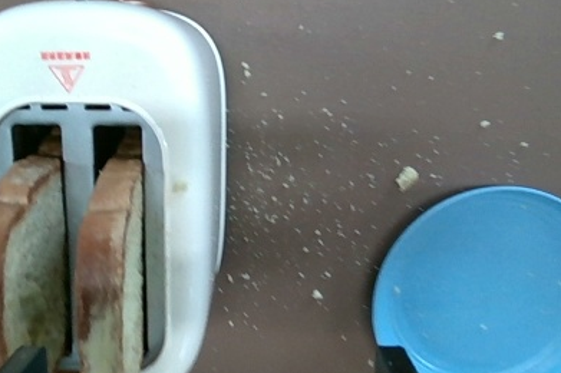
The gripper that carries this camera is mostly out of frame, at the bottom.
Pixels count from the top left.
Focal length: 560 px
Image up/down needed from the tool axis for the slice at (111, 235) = Up.
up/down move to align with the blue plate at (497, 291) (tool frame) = Down by 3.3 inches.
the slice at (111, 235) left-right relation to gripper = Left.
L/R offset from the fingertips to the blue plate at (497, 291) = Right by 8.6 inches.
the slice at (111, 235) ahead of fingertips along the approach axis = 2.4 inches.
